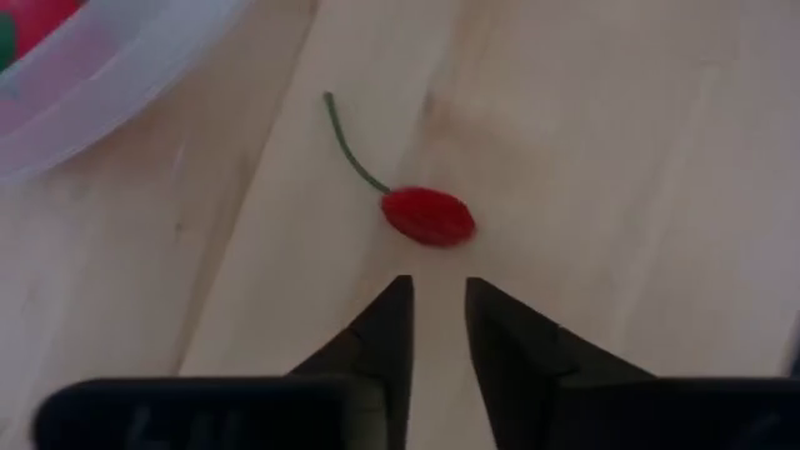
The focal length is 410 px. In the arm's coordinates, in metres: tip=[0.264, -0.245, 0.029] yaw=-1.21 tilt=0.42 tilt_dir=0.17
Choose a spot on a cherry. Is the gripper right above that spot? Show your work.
Cherry: pixel (426, 215)
Where the gripper would land: (422, 287)
Error right in the image ≈ 0.001 m
Error up in the image ≈ 0.025 m
Image right, in the arm's axes = (cos(yaw), sin(yaw)) = (cos(-1.21), sin(-1.21)) = (0.353, -0.936)
Image up, in the arm's axes = (-sin(yaw), cos(yaw)) = (0.936, 0.353)
Move = error right × image right + error up × image up = 0.001 × (0.353, -0.936) + 0.025 × (0.936, 0.353) = (0.024, 0.008) m
Target = tip + move = (0.264, -0.245) + (0.024, 0.008) = (0.288, -0.237) m
Distance to move = √(0.024² + 0.008²) = 0.025 m
Lined up (within 0.02 m)? 0.025 ≥ 0.02, so no
